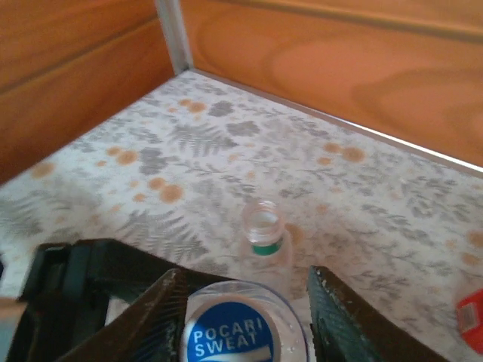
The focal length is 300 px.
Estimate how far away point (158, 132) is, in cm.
62.9
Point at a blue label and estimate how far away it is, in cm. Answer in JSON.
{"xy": [230, 332], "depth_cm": 8.5}
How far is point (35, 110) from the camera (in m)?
0.61
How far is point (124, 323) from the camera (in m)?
0.06
